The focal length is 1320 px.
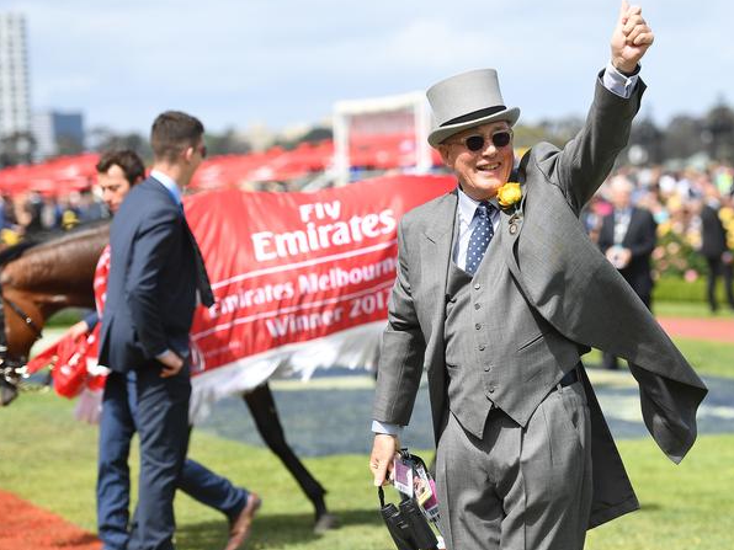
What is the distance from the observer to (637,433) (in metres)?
10.5

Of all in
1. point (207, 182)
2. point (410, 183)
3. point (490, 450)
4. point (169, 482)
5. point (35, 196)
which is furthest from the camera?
point (207, 182)

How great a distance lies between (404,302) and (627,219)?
10914 mm

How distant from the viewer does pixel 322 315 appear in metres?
7.80

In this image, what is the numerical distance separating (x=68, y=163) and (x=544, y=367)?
4671 cm

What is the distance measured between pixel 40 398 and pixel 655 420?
34.7 feet

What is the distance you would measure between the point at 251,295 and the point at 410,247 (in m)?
3.38

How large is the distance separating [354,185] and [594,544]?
262 centimetres

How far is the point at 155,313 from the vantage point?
5.74 meters

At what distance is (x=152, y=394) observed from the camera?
590 centimetres

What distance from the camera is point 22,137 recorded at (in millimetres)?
48772

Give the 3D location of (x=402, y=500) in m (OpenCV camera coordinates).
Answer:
(0.11, 0.74, 4.33)

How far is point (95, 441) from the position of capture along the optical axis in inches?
430

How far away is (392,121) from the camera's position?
85.8 ft

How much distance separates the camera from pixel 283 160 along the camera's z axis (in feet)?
153

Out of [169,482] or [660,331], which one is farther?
[169,482]

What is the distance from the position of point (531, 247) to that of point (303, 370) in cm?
396

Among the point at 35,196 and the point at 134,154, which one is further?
the point at 35,196

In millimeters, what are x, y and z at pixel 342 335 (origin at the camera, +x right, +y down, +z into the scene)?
(-143, 358, 7858)

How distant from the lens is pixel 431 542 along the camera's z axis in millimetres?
4172

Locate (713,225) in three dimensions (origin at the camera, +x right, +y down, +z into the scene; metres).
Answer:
(5.72, -0.81, 21.80)

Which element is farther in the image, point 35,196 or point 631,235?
point 35,196

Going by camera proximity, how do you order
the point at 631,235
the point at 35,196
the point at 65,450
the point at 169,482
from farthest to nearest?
the point at 35,196
the point at 631,235
the point at 65,450
the point at 169,482
